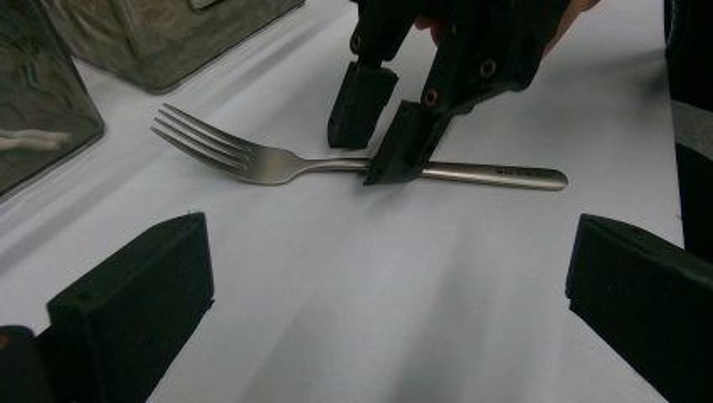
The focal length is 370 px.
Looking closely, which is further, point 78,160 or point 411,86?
point 411,86

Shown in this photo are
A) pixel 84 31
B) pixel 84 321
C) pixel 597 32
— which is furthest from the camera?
pixel 597 32

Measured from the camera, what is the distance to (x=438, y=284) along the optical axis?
145 mm

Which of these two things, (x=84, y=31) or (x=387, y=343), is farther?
(x=84, y=31)

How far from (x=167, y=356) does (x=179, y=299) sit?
1.0 cm

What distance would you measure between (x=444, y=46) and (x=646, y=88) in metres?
0.219

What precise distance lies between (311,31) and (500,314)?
0.733 feet

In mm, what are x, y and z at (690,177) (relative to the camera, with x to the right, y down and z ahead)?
(189, -14, 205)

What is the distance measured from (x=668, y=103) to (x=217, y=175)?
28.6 cm

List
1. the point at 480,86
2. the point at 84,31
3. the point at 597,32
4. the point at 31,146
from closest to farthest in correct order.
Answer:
the point at 480,86, the point at 31,146, the point at 84,31, the point at 597,32

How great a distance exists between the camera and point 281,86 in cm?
21.6

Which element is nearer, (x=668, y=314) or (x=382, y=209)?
(x=668, y=314)

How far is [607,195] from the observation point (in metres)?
0.185

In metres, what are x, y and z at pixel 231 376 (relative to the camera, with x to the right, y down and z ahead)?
(-0.041, 0.057, 0.117)

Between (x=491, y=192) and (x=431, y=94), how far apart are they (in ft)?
0.242

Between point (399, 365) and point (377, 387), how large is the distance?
10 mm

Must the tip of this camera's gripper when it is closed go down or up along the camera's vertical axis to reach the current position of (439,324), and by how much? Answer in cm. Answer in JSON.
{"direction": "down", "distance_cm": 3.8}

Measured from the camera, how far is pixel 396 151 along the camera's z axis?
0.143 meters

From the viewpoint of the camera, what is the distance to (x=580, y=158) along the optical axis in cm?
20.1

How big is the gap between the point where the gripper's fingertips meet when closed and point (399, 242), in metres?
0.044

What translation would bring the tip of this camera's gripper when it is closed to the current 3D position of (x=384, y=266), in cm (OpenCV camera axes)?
(0.1, 1.9, 3.4)

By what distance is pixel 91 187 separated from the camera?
0.158 meters

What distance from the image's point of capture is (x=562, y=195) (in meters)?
0.182

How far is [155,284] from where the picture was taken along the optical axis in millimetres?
63

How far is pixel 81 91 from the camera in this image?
0.519 feet

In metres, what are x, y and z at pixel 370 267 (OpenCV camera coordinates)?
(0.006, 0.027, 0.147)

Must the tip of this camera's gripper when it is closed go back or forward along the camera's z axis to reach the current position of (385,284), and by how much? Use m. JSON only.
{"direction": "forward", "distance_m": 0.029}
